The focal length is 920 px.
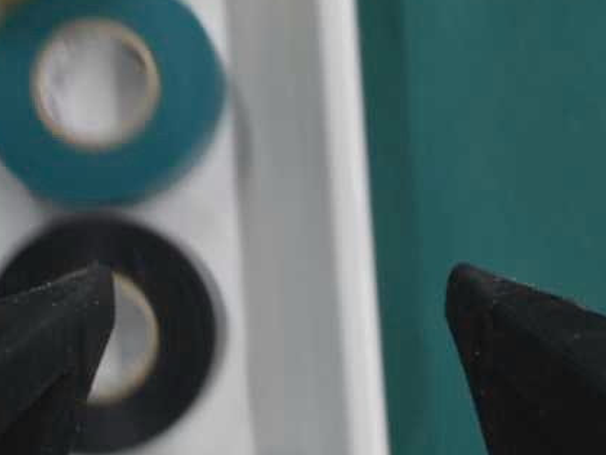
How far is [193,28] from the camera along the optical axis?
0.270 m

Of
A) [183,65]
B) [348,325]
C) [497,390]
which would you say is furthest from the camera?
[183,65]

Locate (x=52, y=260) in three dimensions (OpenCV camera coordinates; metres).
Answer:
(-0.072, 0.009, 0.268)

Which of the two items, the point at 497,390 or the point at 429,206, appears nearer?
the point at 497,390

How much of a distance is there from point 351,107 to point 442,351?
8.0 centimetres

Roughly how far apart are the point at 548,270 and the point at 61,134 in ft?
0.483

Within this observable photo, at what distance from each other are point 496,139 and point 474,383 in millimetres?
142

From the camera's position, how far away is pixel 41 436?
0.136m

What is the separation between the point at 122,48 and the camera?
0.278m

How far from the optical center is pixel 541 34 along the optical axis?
28.1 centimetres

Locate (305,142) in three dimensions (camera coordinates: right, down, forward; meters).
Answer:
(0.001, -0.024, 0.262)

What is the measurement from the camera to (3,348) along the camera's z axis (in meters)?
0.117

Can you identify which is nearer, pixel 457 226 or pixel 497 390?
pixel 497 390

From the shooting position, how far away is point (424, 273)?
10.96 inches

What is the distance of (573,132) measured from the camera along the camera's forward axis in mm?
278

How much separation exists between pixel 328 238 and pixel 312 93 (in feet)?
0.133

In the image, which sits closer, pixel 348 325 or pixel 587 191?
pixel 348 325

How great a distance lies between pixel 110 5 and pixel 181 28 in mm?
23

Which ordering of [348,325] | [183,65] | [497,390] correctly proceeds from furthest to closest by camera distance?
[183,65], [348,325], [497,390]

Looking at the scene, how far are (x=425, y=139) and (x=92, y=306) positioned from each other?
0.497 feet

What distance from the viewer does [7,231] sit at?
0.945ft

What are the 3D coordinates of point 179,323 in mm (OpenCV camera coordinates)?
(-35, 27, 264)

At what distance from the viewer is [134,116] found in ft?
0.891
